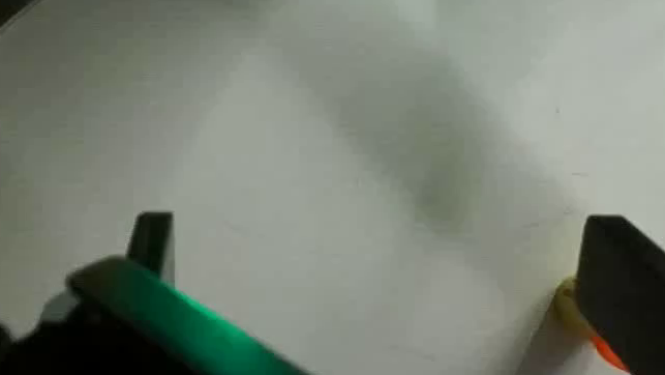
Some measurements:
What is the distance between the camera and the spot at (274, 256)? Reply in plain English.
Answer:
Estimated at 17.4 inches.
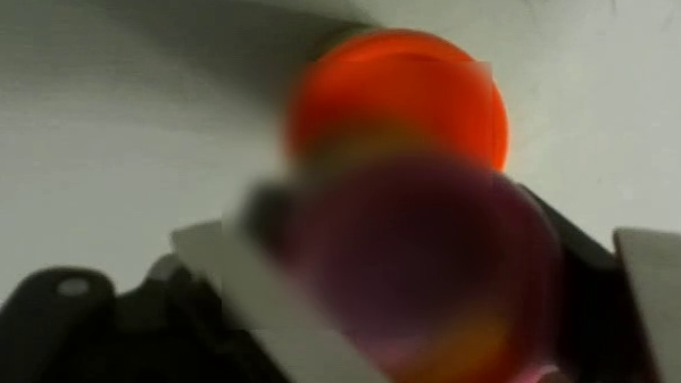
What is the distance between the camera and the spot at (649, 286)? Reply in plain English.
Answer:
Estimated at 4.2 inches.
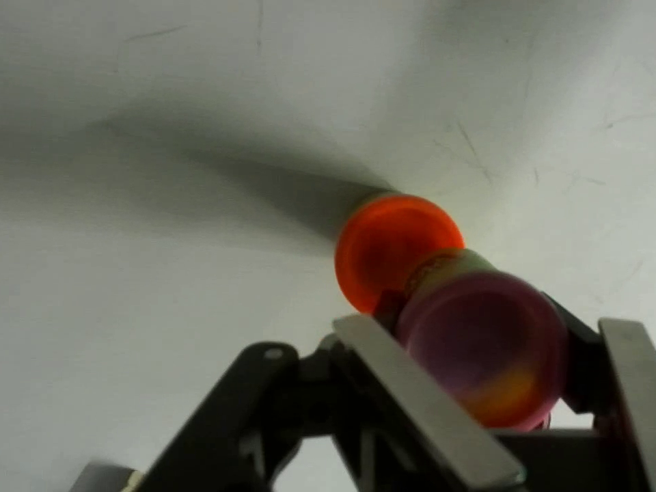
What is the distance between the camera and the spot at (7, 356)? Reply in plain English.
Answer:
Estimated at 10.4 inches.
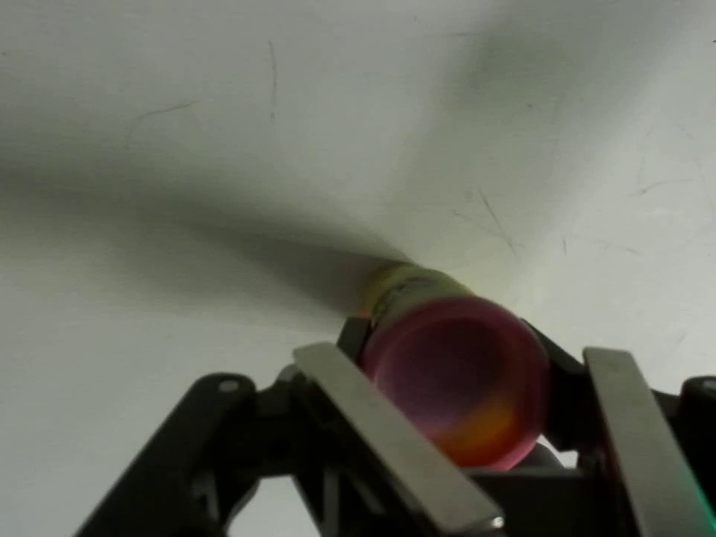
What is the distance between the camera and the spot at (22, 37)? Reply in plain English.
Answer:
Estimated at 8.5 inches.
